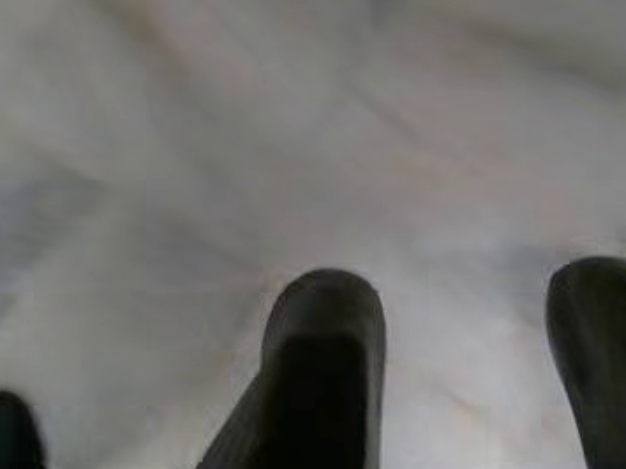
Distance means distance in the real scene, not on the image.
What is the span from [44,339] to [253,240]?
8.27 inches

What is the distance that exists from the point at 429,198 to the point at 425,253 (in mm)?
51

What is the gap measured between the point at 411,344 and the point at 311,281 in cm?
56.7

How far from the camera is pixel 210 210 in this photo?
674mm

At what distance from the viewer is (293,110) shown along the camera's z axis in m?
0.678

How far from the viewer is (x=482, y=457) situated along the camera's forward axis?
62.9 cm

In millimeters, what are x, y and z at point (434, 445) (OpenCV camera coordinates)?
(111, 191, 634)

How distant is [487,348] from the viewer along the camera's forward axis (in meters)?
0.639

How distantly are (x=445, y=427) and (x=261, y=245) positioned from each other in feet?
0.776

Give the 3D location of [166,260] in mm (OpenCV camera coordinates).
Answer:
(-134, 24, 672)

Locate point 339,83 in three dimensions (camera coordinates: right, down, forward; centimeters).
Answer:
(2.6, -14.2, 67.9)

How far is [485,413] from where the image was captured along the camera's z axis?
0.633 m

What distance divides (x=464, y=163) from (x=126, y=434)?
400 millimetres

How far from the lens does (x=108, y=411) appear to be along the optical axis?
0.659 m

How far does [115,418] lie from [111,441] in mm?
21

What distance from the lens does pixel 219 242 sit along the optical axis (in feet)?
2.199

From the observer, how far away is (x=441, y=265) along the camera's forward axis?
2.135 ft

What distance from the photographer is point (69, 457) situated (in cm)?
65.7
